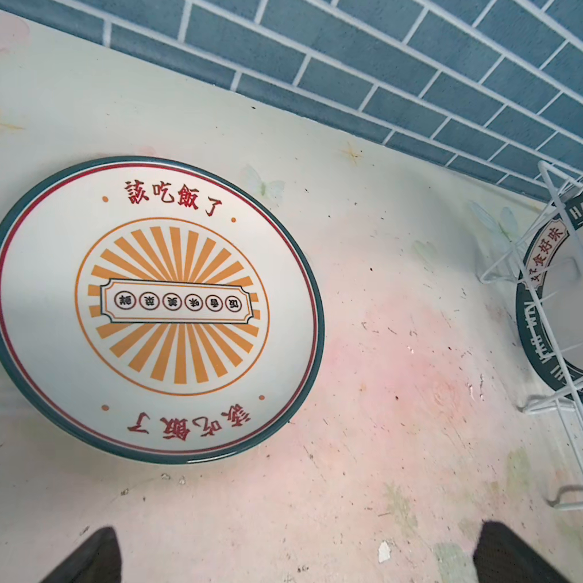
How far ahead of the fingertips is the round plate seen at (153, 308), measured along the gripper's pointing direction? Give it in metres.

0.170

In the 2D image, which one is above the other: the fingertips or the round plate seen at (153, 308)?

the round plate seen at (153, 308)

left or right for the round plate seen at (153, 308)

left

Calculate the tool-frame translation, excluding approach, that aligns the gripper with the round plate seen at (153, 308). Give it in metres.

left: 0.092; down: 0.021

